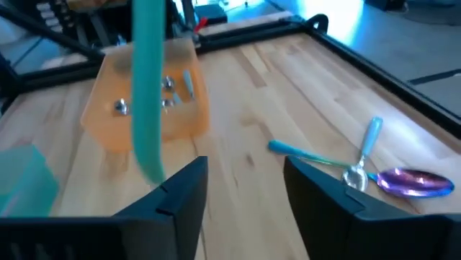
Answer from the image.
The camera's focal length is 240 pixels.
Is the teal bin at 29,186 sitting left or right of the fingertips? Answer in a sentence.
The teal bin is positioned to the gripper's left.
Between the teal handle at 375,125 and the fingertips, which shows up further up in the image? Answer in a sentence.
In the image, the teal handle at 375,125 appears further up.
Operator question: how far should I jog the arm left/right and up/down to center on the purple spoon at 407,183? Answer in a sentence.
Relative to where the gripper currently aims, the purple spoon at 407,183 lies 0.184 meters to the right and 0.089 meters down.
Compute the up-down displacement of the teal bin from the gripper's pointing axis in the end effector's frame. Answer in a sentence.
For the arm to point straight at the teal bin, its up/down shift in the gripper's own frame is 0.107 meters down.
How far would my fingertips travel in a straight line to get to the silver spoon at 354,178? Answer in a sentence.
Measured at the fingertips, my distance to the silver spoon at 354,178 is 0.228 meters.
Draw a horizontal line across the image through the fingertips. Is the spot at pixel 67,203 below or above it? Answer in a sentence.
The spot at pixel 67,203 appears below the fingertips in the image.
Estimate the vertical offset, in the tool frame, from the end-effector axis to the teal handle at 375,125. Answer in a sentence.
For the arm to point straight at the teal handle at 375,125, its up/down shift in the end effector's frame is 0.058 meters down.
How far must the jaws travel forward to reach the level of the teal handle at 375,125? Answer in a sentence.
The teal handle at 375,125 lies ahead of the gripper tips, along the gripper axis, by 0.224 meters.
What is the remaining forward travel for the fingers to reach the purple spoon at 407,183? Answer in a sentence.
Moving straight along its axis, the tool tip reaches the level of the purple spoon at 407,183 after 0.123 meters.
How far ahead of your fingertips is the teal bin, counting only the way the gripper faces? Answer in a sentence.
In the gripper's forward direction, the gap from the tips to the teal bin measures 0.141 meters.
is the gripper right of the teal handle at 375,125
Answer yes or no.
no
